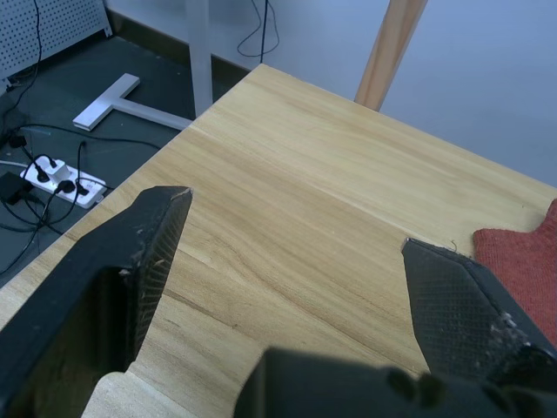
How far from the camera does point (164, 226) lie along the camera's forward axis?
0.073 metres

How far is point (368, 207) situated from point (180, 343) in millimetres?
142

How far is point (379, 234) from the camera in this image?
0.216 metres

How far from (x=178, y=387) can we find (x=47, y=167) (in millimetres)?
1292

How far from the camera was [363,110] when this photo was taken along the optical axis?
0.298 metres

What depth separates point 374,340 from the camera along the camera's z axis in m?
0.175

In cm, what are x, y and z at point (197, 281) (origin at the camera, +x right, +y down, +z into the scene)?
(-4.9, 4.3, 20.2)

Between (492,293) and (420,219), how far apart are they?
0.162 m

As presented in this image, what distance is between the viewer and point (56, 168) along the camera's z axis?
45.71 inches

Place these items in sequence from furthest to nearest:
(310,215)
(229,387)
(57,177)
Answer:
1. (57,177)
2. (310,215)
3. (229,387)

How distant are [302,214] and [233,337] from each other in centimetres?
9.0

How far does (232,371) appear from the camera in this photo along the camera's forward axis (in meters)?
0.168

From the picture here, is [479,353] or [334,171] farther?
[334,171]

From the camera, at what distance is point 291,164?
0.260 meters

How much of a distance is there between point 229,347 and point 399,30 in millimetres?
261

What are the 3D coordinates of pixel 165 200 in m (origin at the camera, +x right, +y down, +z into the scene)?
(-0.027, -0.002, 0.080)

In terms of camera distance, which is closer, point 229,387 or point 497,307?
point 497,307

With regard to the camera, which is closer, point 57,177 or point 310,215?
point 310,215

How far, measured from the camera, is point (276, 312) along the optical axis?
0.614 feet

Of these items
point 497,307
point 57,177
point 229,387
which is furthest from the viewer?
point 57,177

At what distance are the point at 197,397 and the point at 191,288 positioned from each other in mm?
59

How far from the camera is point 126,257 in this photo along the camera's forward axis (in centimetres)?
6.2

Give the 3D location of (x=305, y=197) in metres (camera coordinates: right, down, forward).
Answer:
(0.017, -0.008, 0.239)
